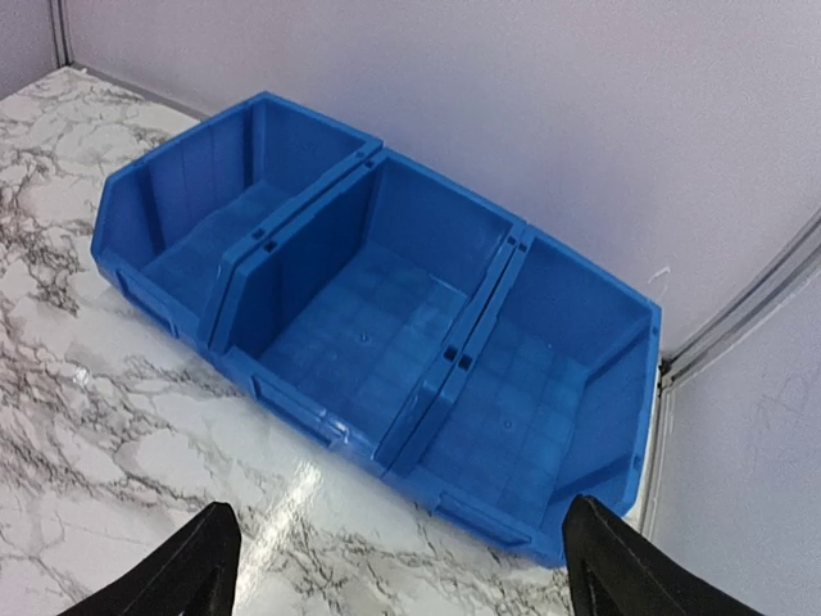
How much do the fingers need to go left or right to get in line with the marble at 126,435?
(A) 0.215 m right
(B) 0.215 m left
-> (B)
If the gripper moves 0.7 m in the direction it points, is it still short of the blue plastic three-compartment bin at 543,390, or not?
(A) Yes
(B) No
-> (B)
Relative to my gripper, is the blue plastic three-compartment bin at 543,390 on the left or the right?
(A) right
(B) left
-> (A)
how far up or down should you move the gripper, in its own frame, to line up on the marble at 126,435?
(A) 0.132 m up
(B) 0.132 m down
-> (B)
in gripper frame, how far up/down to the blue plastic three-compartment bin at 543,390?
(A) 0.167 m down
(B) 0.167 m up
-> (A)
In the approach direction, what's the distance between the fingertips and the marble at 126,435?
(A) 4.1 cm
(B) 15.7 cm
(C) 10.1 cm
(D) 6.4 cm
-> (B)
